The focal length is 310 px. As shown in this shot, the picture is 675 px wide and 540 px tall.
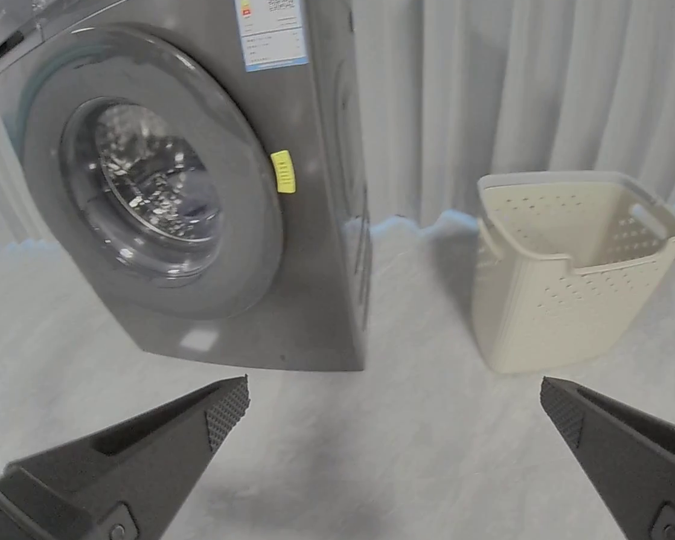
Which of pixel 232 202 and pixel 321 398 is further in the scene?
pixel 321 398

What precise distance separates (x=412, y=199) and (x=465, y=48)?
507 millimetres

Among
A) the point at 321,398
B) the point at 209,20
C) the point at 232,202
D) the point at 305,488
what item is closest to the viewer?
the point at 209,20

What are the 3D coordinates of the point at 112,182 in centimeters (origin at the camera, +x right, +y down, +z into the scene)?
(-41.3, -14.2, 49.8)

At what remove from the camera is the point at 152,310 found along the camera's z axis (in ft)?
2.059

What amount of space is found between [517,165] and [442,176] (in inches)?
9.73

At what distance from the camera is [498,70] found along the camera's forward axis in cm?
68.3

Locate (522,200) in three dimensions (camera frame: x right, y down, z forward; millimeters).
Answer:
(389, -139, 577)

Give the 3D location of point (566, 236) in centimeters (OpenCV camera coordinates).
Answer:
(54.3, -6.6, 62.5)

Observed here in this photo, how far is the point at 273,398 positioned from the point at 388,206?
69.8 centimetres

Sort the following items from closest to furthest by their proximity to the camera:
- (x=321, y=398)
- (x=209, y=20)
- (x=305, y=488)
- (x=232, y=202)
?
(x=209, y=20) < (x=232, y=202) < (x=305, y=488) < (x=321, y=398)

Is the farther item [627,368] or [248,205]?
[627,368]

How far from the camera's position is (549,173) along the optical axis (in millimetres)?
548

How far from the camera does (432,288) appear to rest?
0.841 meters

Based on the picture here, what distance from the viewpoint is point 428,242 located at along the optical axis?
0.982 m

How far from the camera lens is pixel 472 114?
794mm

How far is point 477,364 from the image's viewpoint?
65.3cm

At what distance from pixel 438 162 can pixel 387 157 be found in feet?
0.520

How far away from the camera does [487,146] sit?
0.839 m

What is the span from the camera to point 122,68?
0.299m

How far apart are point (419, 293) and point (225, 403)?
2.562 feet

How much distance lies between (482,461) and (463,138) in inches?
33.67
